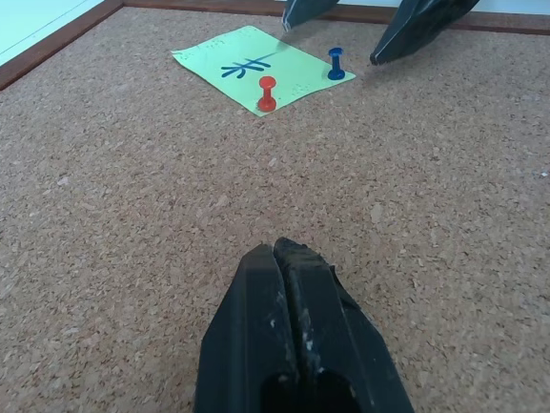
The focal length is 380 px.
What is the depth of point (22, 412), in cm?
8.5
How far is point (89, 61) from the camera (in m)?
0.198
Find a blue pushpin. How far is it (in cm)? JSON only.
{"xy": [336, 73], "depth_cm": 16.9}
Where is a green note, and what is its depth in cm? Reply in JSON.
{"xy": [233, 59], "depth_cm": 18.7}
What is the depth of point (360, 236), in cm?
11.0
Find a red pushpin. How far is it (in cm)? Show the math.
Pixel: (267, 104)
Endpoints: (266, 76), (266, 112)
Span in the image = 112 - 76 = 36 px
Physical span ≈ 1.4 cm
Distance = focal length * physical span / span in the image = 380 * 1.4 / 36 = 14.8 cm
